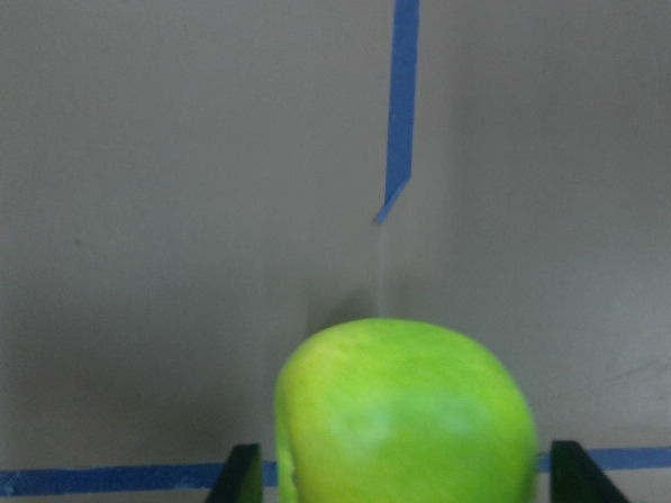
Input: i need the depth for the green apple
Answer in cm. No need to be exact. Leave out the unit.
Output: 16
